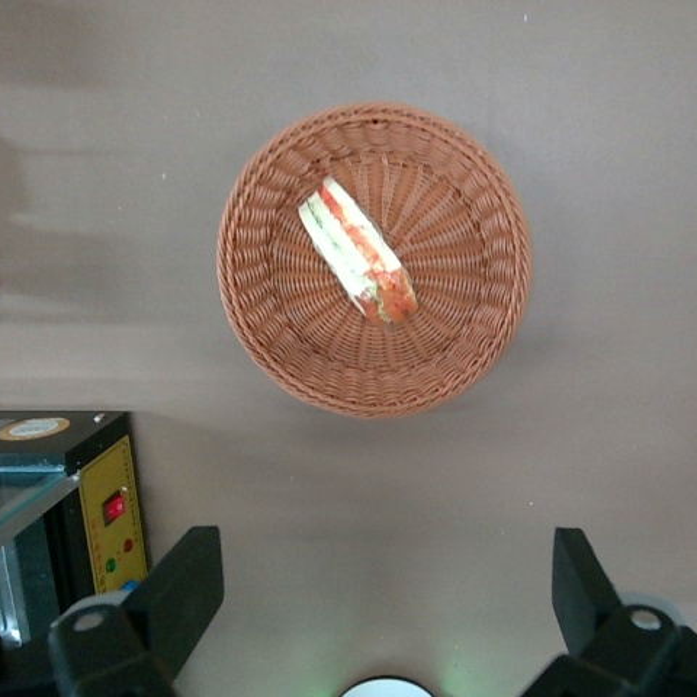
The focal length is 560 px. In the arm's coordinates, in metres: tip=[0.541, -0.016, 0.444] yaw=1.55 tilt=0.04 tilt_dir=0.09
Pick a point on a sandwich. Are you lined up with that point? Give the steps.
Sandwich: at (356, 250)
Where the gripper would land: (417, 320)
Offset right in the image ≈ -0.048 m
Offset up in the image ≈ 0.074 m
Image right, in the arm's axes = (cos(yaw), sin(yaw)) = (cos(1.55), sin(1.55)) = (0.021, 1.000)
Image up, in the arm's axes = (-sin(yaw), cos(yaw)) = (-1.000, 0.021)
Move = offset right · image right + offset up · image up = -0.048 · (0.021, 1.000) + 0.074 · (-1.000, 0.021) = (-0.075, -0.046) m
Target = tip + move = (0.541, -0.016) + (-0.075, -0.046) = (0.466, -0.062) m
Distance to move = √((-0.075)² + (-0.046)²) = 0.088 m
Lined up (within 0.02 m)? 0.088 ≥ 0.02, so no
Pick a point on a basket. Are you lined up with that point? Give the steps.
Basket: at (278, 349)
Where the gripper would land: (417, 320)
Offset right in the image ≈ -0.138 m
Offset up in the image ≈ -0.022 m
Image right, in the arm's axes = (cos(yaw), sin(yaw)) = (cos(1.55), sin(1.55)) = (0.021, 1.000)
Image up, in the arm's axes = (-sin(yaw), cos(yaw)) = (-1.000, 0.021)
Move = offset right · image right + offset up · image up = -0.138 · (0.021, 1.000) + (-0.022) · (-1.000, 0.021) = (0.019, -0.138) m
Target = tip + move = (0.541, -0.016) + (0.019, -0.138) = (0.560, -0.154) m
Distance to move = √(0.019² + (-0.138)²) = 0.139 m
Lined up (within 0.02 m)? 0.139 ≥ 0.02, so no
